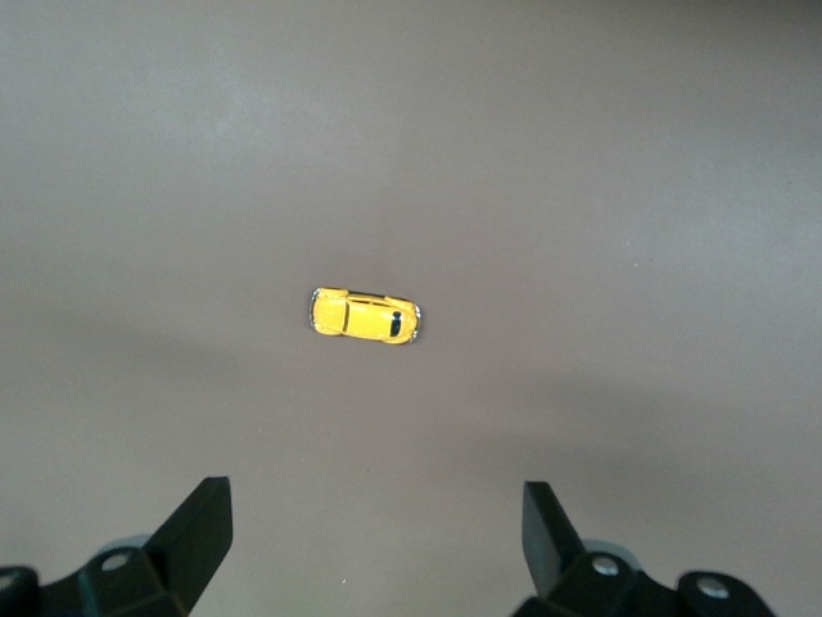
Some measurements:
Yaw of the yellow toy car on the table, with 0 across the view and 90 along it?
5°
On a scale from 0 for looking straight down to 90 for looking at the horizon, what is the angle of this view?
9°
